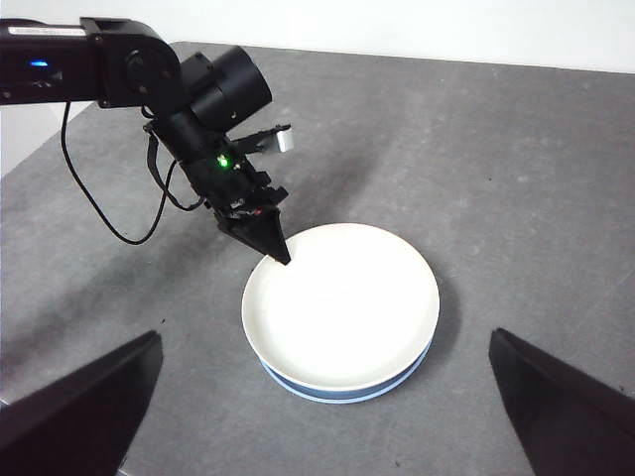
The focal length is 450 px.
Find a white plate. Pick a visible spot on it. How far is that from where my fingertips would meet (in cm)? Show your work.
Where the fingertips would meet: at (329, 343), depth: about 12.3 cm
White plate: at (338, 319), depth: about 48.4 cm
Forward = object depth - fingertip depth = 48.4 - 12.3 = 36.1 cm
Right of the fingertips: about 1.3 cm
Down from the fingertips: about 6.1 cm
Distance = sqrt(forward^2 + right^2 + down^2) = sqrt(36.1^2 + 1.3^2 + 6.1^2) = 36.6 cm
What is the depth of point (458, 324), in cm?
47.9
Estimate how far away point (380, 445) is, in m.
0.415
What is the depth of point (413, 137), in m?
0.689
